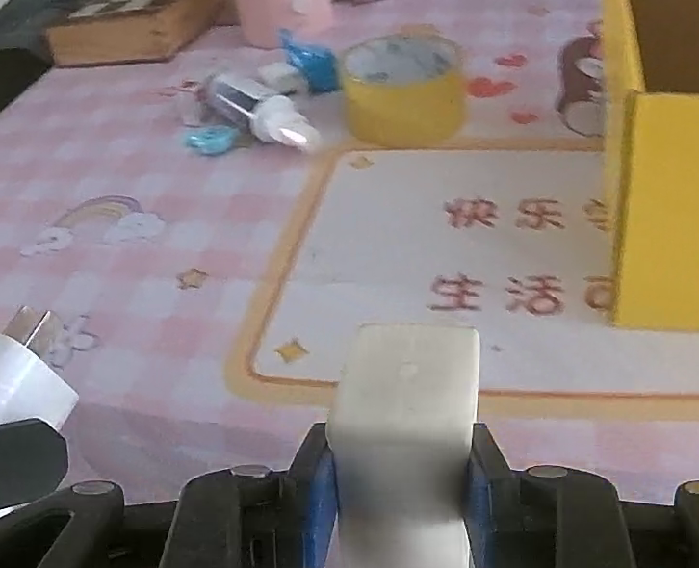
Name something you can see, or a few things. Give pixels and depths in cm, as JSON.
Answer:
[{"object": "white block", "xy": [407, 448], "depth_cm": 11.5}]

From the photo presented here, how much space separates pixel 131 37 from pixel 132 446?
43.0 centimetres

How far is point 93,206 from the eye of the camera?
18.01 inches

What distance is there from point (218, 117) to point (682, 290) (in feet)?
1.185

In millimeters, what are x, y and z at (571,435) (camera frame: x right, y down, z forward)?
(88, 61, 272)

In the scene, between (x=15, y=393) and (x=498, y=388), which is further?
(x=498, y=388)

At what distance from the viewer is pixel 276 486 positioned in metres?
0.100

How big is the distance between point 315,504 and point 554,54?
1.631 feet

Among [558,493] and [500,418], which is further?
[500,418]

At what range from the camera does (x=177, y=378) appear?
0.330m

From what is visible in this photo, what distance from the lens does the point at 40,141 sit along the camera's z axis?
554mm

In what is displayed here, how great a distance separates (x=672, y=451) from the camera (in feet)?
0.841

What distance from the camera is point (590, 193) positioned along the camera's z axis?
0.384m

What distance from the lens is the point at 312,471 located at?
10.6 centimetres

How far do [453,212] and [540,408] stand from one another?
141mm

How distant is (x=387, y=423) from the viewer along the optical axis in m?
0.115

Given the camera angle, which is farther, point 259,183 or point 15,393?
point 259,183

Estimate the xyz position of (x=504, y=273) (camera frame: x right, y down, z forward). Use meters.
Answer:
(0.076, -0.005, 0.347)
